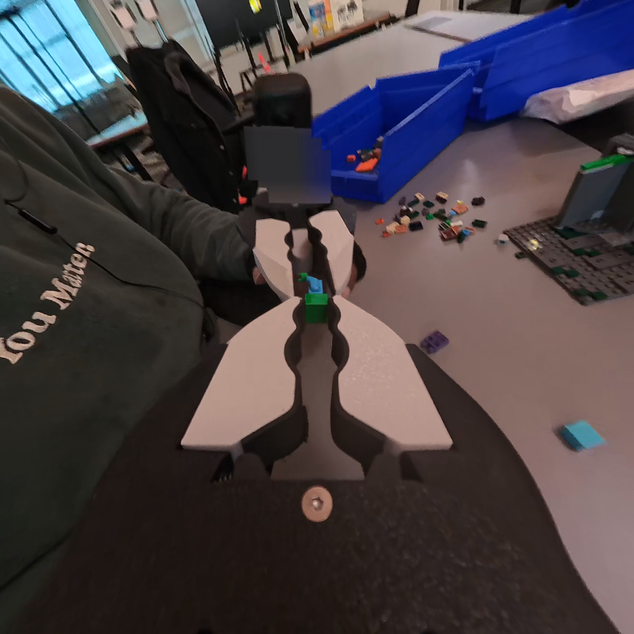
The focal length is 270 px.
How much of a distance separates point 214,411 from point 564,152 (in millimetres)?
580

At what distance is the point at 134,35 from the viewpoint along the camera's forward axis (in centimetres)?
449.6

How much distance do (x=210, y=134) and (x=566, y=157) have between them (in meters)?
1.233

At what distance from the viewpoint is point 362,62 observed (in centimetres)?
103.0

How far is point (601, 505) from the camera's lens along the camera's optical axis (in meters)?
0.162

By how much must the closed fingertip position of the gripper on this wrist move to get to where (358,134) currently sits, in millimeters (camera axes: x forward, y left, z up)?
(438, -90, 391)

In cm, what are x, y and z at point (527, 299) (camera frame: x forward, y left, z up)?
(26.1, -20.7, 1.7)

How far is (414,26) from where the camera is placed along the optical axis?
1.151 m

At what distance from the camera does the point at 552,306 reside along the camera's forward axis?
24.9 cm

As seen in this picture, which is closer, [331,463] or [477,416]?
[477,416]

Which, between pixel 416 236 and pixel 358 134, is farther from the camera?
pixel 358 134

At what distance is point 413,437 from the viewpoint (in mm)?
65

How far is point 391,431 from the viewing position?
66 millimetres

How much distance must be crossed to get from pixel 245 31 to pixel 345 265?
590.7cm

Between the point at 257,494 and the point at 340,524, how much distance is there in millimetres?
16

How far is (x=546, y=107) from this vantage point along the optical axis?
1.471 ft

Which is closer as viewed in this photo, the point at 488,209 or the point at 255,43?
the point at 488,209

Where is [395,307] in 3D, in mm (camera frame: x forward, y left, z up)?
(299, -88, 10)

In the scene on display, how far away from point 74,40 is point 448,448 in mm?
7439

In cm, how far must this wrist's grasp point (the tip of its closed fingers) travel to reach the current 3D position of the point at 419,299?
19.1

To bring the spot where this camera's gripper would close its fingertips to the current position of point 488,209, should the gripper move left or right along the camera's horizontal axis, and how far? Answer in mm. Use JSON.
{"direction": "right", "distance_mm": 232}

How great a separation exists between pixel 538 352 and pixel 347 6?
316.4cm

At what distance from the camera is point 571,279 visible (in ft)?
0.841

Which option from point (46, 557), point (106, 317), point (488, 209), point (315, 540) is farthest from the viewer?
point (488, 209)

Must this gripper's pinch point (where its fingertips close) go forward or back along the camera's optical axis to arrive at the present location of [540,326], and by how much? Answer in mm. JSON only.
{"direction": "forward", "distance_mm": 97}

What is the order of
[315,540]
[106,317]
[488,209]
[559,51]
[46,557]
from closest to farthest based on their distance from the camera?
[315,540]
[46,557]
[106,317]
[488,209]
[559,51]

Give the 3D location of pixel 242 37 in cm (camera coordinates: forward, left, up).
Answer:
(396.2, 111.4, 415.8)
